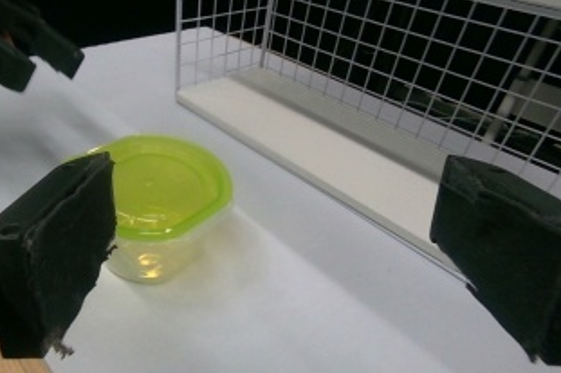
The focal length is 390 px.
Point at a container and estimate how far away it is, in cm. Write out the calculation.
Location: (172, 181)
Edges: (155, 135), (176, 272)
Apparent size = sqrt((176 - 155)^2 + (272 - 135)^2) = 139 px
Real size: about 10.1 cm
Depth = focal length * real size / apparent size = 390 * 10.1 / 139 = 28.3 cm
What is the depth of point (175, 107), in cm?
46.9
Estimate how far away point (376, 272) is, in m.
0.291
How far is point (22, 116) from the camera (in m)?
0.420
